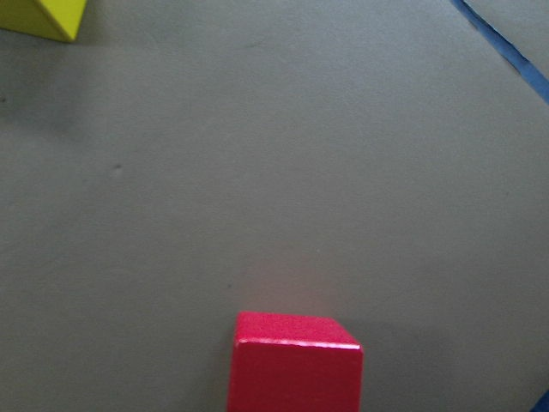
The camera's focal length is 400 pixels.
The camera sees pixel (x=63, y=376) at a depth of 0.188 m.
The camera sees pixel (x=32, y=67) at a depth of 0.197 m.
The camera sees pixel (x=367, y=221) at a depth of 0.206 m.
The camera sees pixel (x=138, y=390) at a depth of 0.190 m.
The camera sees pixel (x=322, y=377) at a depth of 0.150 m.
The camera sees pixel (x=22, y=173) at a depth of 0.193 m.
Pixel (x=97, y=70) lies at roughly 0.200 m from the camera.
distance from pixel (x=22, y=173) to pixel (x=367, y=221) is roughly 0.172 m
